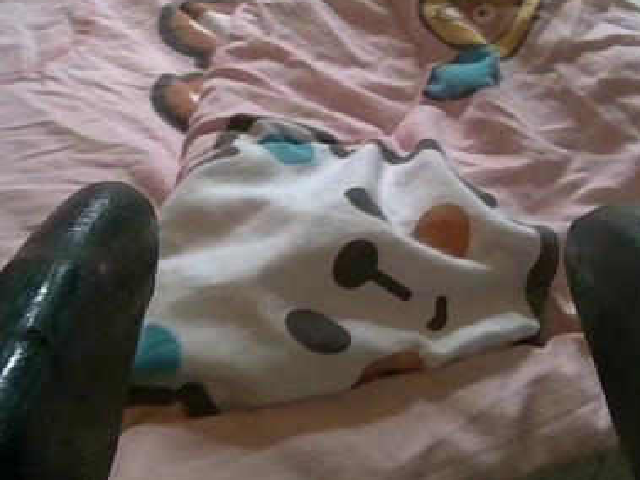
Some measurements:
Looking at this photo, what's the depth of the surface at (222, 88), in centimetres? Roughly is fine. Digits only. 37
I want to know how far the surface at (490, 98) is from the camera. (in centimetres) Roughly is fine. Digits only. 37
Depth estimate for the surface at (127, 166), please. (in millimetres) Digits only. 373
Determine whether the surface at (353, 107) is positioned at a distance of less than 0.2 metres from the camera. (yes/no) No.
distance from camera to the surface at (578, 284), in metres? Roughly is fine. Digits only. 0.10
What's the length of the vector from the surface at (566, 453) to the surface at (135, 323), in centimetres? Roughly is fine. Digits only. 23
